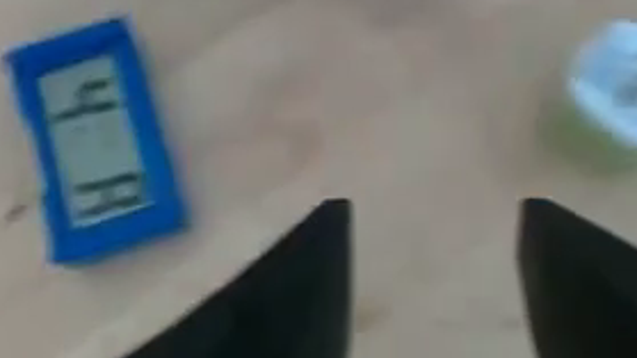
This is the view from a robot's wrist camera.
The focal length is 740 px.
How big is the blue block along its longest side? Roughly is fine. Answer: 7 centimetres
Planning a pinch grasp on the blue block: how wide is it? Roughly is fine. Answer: 3 centimetres
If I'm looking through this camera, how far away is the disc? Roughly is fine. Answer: 18 centimetres
